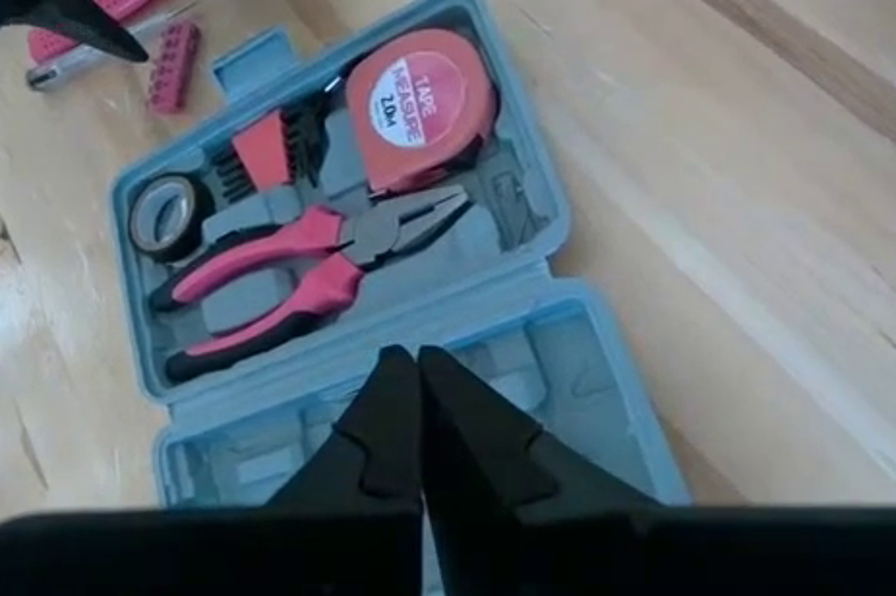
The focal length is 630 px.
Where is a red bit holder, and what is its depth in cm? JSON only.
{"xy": [179, 41], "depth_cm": 34.0}
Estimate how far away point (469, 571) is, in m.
0.074
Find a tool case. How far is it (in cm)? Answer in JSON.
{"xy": [471, 298], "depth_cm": 23.1}
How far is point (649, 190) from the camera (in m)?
0.232
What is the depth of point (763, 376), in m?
0.206
